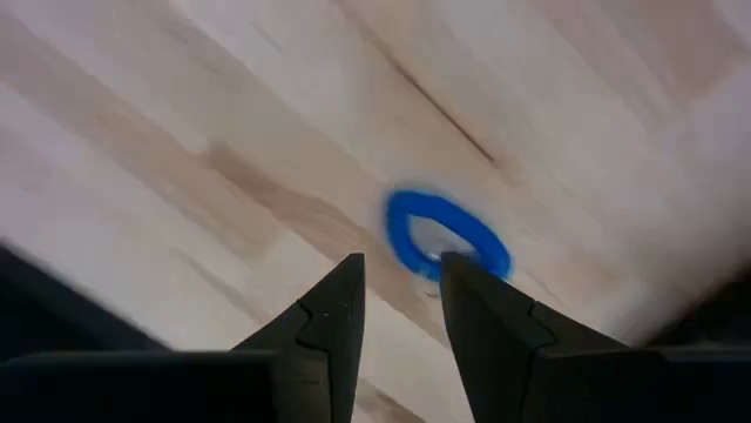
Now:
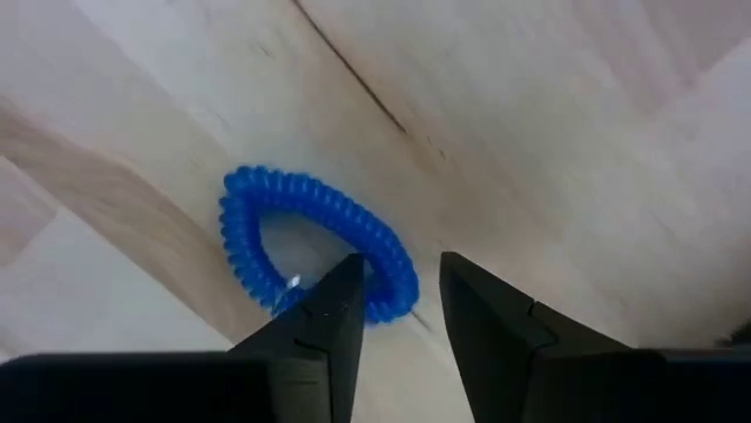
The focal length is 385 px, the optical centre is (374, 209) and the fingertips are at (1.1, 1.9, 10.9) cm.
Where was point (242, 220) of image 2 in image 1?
[401, 226]
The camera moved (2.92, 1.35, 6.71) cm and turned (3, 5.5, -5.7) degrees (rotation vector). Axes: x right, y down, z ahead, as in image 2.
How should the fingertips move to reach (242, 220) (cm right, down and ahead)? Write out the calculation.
In image 1: (401, 226)
Lens distortion: small
Without the rotation = (401, 226) rotated by (-3, -5.5, 5.7) degrees = (361, 247)
Parallax in x = 361 − 242 = 119 px
Pixels from centre = 361 − 374 = -13 px
Depth = (focal length × move right − pixels from centre × move ahead) / parallax = (385 × 2.92 − (-13) × 6.71) / 119 = (1124.2 − (-87.23)) / 119 = 1211.43 / 119 = 10.2 cm
Right of the camera = (x − centre x) × depth / focal length = (242 − 374) × 10.2 / 385 = -3.5 cm
Down from the camera = (y − centre y) × depth / focal length = (220 − 209) × 10.2 / 385 = 0.3 cm
Offset = (right, down, depth) − fingertips = (-3.5, 0.3, 10.2) − (1.1, 1.9, 10.9) = (-4.6, -1.6, -0.7) cm
If I closed now, would that point be between the fingertips? maybe
